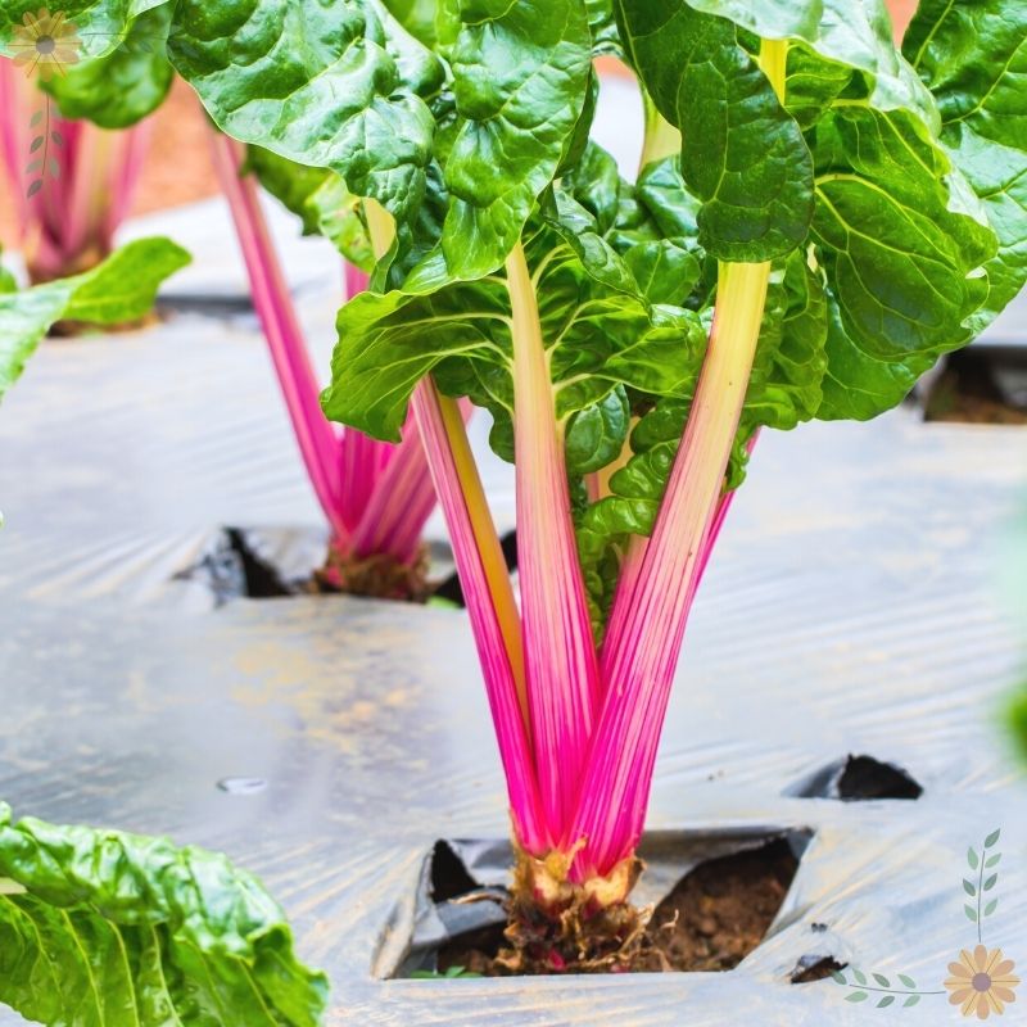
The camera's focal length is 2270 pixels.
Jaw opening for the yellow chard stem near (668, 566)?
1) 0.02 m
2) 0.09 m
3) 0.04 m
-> 1
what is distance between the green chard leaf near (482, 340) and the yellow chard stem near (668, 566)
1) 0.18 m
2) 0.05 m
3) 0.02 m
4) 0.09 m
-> 4
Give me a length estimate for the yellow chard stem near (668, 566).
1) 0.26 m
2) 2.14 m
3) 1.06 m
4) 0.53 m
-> 1
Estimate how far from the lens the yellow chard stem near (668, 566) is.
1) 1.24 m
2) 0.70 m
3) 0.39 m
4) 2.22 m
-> 2
